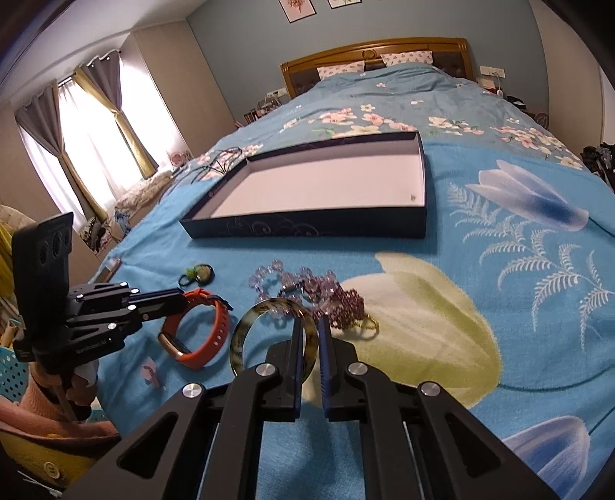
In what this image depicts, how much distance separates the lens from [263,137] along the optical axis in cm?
98.4

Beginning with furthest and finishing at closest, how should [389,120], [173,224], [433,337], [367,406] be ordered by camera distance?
[389,120] > [173,224] > [433,337] > [367,406]

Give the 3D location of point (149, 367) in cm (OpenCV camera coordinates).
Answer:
(-14.6, 9.3, 16.5)

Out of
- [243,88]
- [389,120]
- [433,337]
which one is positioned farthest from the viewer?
[243,88]

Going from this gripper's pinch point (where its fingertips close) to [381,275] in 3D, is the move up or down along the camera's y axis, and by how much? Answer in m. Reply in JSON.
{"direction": "up", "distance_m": 0.030}

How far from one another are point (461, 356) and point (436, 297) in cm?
4.4

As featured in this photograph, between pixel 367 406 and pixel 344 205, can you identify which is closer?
pixel 367 406

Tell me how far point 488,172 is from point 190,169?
1.217m

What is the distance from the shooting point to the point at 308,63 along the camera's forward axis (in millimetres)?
1648

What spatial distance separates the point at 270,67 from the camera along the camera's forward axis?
183.6cm

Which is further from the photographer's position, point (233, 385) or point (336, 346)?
point (336, 346)

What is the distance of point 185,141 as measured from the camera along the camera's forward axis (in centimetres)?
204.7

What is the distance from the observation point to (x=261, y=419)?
0.210ft

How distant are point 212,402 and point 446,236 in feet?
0.631

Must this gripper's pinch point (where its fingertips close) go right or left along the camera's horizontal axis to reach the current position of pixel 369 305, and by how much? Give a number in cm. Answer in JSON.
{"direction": "right", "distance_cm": 3.9}

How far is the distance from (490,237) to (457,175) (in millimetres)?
104

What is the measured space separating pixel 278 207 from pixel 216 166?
32.38 inches

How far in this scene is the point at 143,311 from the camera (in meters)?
0.150

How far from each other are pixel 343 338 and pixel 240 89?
306.0 cm

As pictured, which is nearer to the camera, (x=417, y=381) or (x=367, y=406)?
(x=367, y=406)

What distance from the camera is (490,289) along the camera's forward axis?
0.125 metres

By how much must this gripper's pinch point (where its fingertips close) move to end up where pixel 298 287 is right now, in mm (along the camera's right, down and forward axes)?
(-9, -20, 54)

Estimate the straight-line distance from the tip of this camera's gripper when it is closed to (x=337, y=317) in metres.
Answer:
0.025

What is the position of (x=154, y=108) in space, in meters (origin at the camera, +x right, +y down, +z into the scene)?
(-1.685, -1.728, 1.727)

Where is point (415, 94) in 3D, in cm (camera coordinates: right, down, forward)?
(59.6, -96.2, 95.7)

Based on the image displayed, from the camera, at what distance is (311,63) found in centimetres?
163.5

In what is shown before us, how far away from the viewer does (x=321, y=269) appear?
0.189 metres
